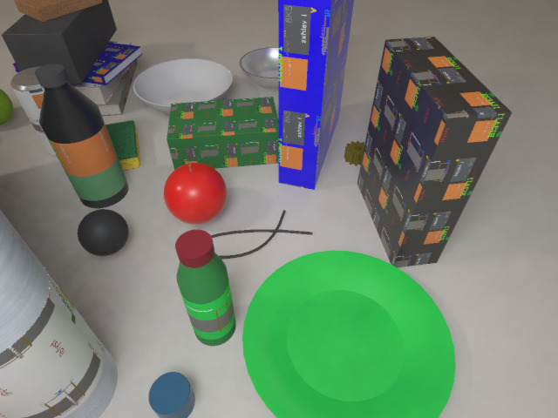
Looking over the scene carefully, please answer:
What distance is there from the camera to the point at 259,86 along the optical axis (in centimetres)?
76.6

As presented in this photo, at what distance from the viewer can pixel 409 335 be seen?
15.68 inches

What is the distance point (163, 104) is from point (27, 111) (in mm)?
224

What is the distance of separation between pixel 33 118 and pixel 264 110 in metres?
0.34

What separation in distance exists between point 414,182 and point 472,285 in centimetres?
16.0

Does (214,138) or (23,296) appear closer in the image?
(23,296)

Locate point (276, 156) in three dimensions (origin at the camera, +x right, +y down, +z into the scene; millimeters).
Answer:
(-3, -81, 590)

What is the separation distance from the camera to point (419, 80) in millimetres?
353

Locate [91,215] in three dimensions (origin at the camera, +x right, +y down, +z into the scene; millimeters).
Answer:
(-218, 8, 449)

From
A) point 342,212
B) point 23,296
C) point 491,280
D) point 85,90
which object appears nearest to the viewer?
point 23,296

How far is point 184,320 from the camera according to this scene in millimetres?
418

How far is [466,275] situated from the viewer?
457mm

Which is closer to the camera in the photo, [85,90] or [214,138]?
[214,138]

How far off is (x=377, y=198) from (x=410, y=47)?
0.587 ft

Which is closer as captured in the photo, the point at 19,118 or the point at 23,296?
the point at 23,296

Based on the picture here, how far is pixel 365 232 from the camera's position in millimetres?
503

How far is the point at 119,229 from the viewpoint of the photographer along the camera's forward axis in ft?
1.49

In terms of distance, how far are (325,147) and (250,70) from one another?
0.993 ft

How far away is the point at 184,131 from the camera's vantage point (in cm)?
55.6

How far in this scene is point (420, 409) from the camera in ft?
1.12

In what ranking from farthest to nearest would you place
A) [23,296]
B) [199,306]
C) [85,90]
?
[85,90] > [199,306] > [23,296]

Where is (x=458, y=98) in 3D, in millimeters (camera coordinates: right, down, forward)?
(154, -95, 331)

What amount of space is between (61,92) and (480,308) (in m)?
0.53
